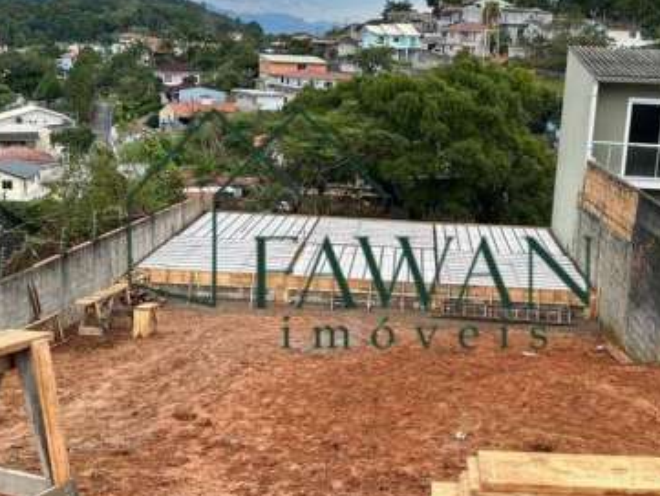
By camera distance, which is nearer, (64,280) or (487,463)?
(487,463)

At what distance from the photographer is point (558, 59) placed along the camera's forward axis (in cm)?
5912

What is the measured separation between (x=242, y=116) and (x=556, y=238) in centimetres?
1811

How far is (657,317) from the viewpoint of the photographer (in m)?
11.2

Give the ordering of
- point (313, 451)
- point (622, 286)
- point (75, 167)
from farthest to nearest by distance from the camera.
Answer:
point (75, 167) → point (622, 286) → point (313, 451)

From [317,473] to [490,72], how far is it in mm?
22291

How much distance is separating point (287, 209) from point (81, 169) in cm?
794

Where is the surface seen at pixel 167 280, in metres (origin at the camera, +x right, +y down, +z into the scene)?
(-3.17, 0.63, 15.08)

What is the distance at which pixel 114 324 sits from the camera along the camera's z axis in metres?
13.6

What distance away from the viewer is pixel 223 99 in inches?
2693

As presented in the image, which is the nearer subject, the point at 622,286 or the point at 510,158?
the point at 622,286

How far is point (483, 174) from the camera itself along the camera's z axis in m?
24.1

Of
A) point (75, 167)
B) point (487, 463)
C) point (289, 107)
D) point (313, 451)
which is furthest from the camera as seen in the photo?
point (289, 107)

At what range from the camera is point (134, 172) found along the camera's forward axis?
22.0 metres

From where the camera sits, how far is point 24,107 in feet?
232

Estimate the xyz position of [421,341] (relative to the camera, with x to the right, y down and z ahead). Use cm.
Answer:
(138, 140, 1151)

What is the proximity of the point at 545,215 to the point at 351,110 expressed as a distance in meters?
7.43

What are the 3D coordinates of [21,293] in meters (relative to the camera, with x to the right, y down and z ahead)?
(-5.06, 0.74, 12.79)

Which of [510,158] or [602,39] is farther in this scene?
[602,39]

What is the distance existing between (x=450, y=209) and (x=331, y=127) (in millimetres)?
4802

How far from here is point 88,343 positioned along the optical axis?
1263cm

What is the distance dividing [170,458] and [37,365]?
2.91 m

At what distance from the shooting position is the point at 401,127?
24566mm
